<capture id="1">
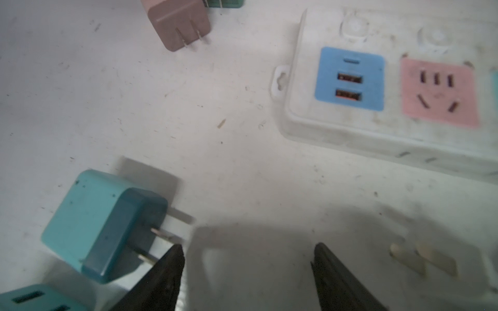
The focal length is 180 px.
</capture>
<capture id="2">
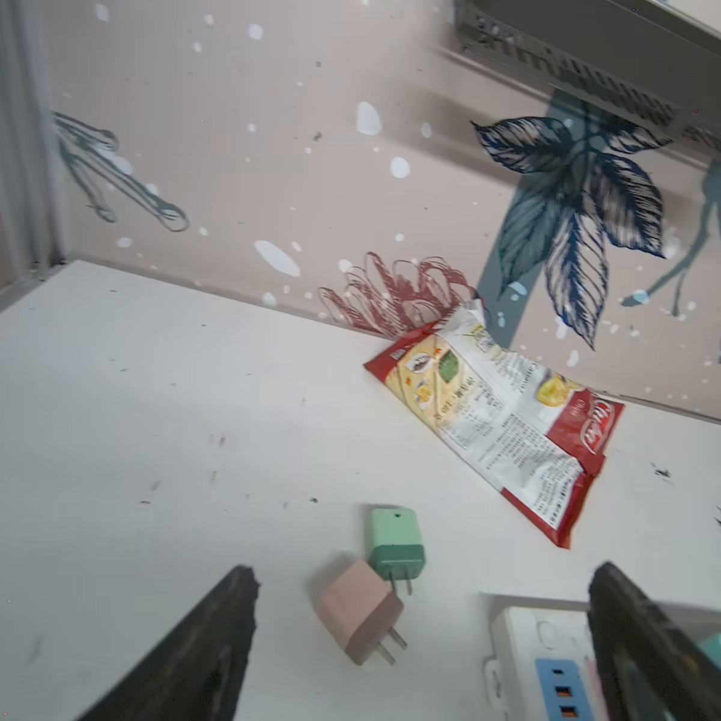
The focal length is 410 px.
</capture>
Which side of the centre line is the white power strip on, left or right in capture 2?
right

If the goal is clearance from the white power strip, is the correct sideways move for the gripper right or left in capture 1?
left

